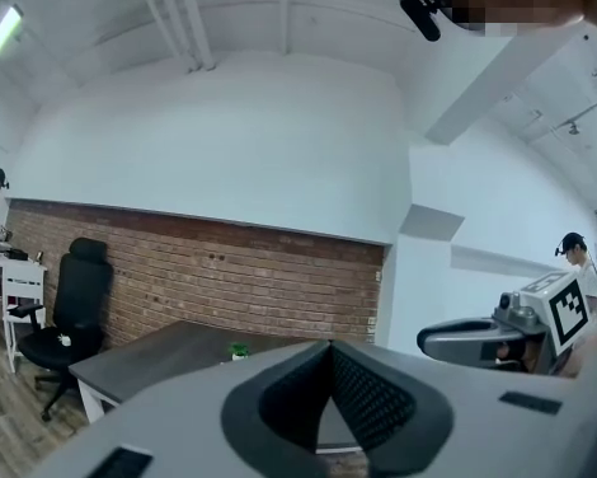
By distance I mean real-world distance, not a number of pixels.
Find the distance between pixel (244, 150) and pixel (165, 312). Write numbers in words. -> one hundred twenty-two centimetres
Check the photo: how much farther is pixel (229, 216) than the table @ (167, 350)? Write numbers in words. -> forty-four centimetres
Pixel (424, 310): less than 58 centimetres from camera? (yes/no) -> no
